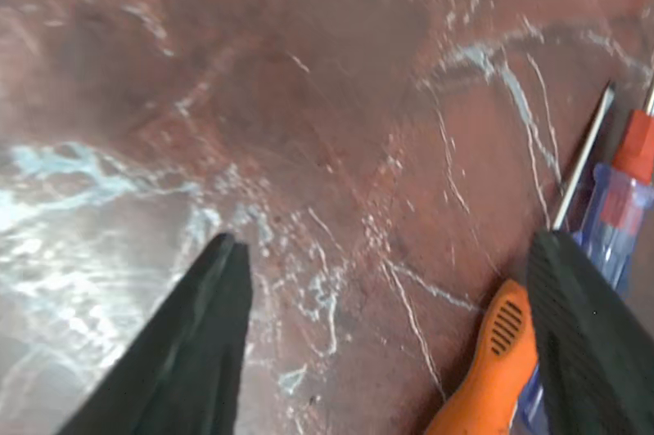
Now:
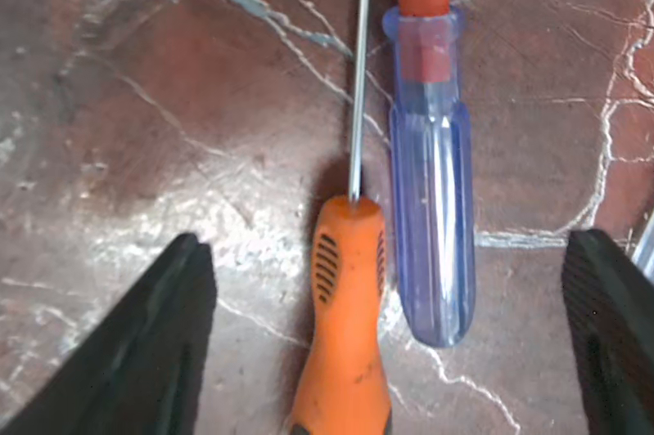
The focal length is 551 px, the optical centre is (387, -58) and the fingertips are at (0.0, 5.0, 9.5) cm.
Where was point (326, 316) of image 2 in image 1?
[491, 367]
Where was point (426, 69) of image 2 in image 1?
[619, 216]
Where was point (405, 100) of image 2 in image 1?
[592, 234]
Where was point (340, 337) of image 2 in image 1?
[497, 389]
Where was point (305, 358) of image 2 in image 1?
[443, 400]
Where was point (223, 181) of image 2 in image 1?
[454, 223]
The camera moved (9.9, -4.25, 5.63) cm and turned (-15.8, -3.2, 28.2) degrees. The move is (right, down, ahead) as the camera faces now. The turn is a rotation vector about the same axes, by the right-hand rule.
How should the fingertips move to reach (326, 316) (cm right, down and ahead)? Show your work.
Match in image 1: (491, 367)
Lens distortion: small
Without the rotation = (491, 367) rotated by (15.8, 3.2, -28.2) degrees = (640, 84)
Disparity in x = 640 - 326 = 314 px
Pixels from centre = 640 - 387 = 253 px
Depth = (focal length · move right - pixels from centre · move ahead) / disparity = (551 · 9.9 - 253 · 5.63) / 314 = (5454.9 - 1424.39) / 314 = 4030.51 / 314 = 12.8 cm
Right of the camera ≈ -1.4 cm
Down from the camera ≈ 8.2 cm
Offset = (right, down, depth) - fingertips = (-1.4, 8.2, 12.8) - (0.0, 5.0, 9.5) = (-1.4, 3.2, 3.3) cm
Between the fingers? no
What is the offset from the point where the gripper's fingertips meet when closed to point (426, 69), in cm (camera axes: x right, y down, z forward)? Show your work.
Match in image 1: (619, 216)
Lens distortion: small
Without the rotation = (619, 216) rotated by (15.8, 3.2, -28.2) degrees = (703, -83)
Disparity in x = 703 - 426 = 277 px
Pixels from centre = 703 - 387 = 316 px
Depth = (focal length · move right - pixels from centre · move ahead) / disparity = (551 · 9.9 - 316 · 5.63) / 277 = (5454.9 - 1779.08) / 277 = 3675.82 / 277 = 13.3 cm
Right of the camera ≈ 0.9 cm
Down from the camera ≈ 2.8 cm
Offset = (right, down, depth) - fingertips = (0.9, 2.8, 13.3) - (0.0, 5.0, 9.5) = (0.9, -2.2, 3.8) cm
Between the fingers? no
